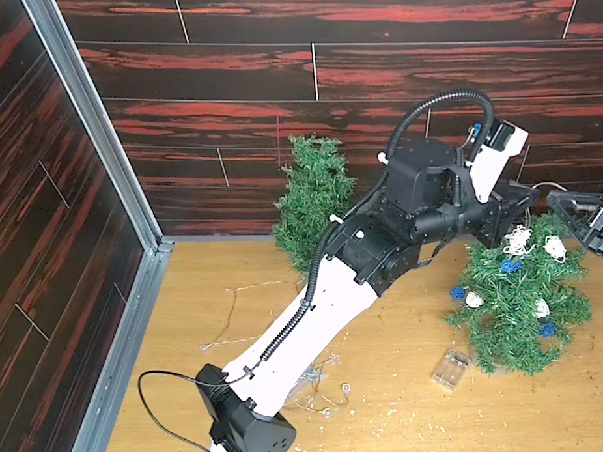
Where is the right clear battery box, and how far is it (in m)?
(452, 365), 0.984 m
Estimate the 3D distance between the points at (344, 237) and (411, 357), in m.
0.53
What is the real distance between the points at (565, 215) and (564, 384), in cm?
50.5
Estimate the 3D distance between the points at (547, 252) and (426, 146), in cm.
29.5
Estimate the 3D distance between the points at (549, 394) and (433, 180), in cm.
63.6
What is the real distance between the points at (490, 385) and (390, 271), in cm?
55.2
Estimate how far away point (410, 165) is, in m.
0.49
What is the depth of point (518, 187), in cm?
60.6
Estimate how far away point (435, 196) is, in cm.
51.8
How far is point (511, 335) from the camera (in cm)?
77.7
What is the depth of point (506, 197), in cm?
55.9
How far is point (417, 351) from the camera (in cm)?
101.3
